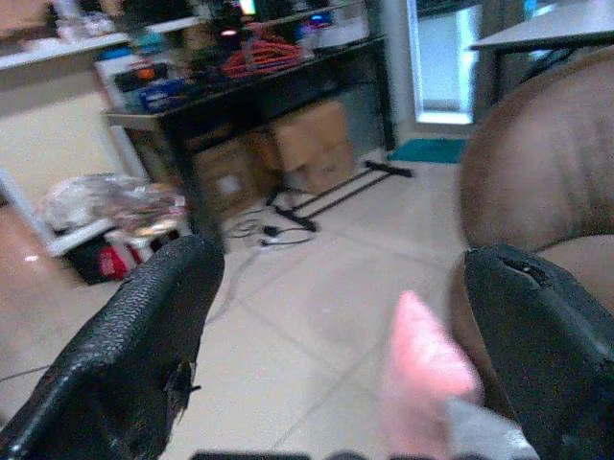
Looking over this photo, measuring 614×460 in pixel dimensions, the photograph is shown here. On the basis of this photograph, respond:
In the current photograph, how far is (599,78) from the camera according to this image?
79.3 centimetres

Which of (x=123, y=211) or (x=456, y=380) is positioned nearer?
(x=456, y=380)

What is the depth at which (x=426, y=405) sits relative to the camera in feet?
2.19

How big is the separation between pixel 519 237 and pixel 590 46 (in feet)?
1.98

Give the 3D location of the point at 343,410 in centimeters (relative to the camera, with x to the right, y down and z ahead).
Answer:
(8.1, 47.3, 101.2)

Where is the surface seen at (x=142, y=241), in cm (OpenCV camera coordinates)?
(-68.7, 5.6, 157.7)

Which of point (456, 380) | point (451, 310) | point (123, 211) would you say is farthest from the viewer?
point (123, 211)

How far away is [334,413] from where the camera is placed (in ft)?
3.31

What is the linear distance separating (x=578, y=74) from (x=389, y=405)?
0.79m

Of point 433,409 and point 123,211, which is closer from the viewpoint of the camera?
point 433,409

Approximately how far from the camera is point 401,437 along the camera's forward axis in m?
0.77

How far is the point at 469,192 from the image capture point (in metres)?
0.79

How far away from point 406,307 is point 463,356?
0.15 meters

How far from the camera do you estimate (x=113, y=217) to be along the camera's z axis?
157.2cm

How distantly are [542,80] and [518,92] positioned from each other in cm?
5.5

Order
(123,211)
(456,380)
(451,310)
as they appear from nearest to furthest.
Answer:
1. (456,380)
2. (451,310)
3. (123,211)

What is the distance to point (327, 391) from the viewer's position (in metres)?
1.07

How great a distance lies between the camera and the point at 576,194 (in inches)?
31.33

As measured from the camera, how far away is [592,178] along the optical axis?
0.79m

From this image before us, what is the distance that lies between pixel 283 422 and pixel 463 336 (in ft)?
1.85

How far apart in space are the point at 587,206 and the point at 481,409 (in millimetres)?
499

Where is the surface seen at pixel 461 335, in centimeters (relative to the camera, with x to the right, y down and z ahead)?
(27.5, 19.9, 72.0)
